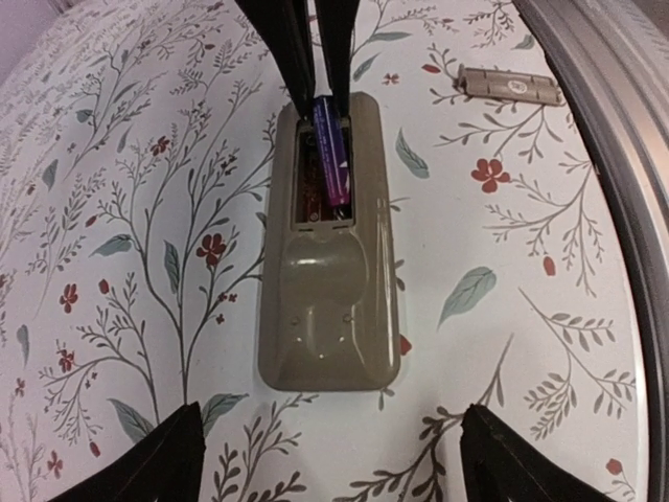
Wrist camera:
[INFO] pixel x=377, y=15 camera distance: 21.7 centimeters
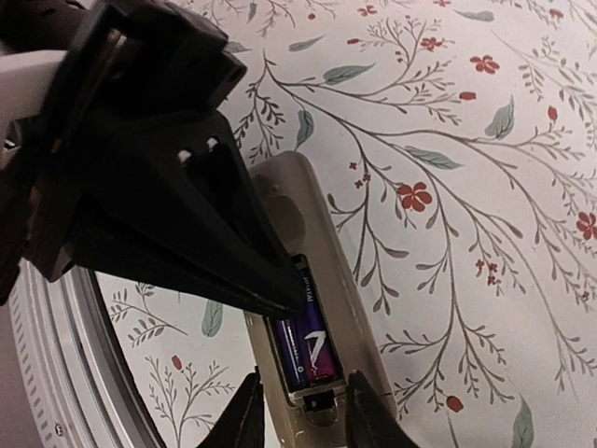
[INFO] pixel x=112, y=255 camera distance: 8.3 centimeters
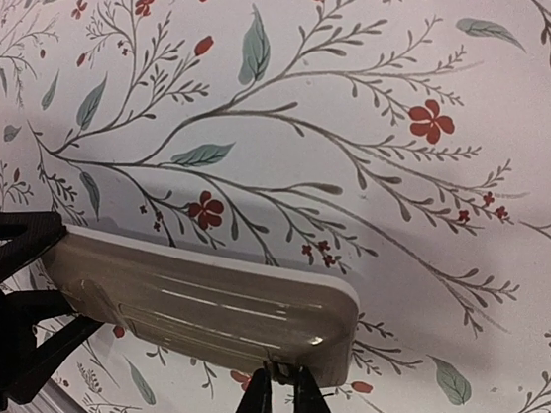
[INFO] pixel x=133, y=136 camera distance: 14.1 centimeters
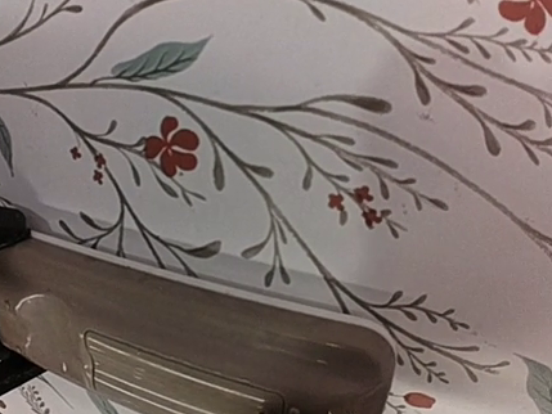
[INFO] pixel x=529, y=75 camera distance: 7.5 centimeters
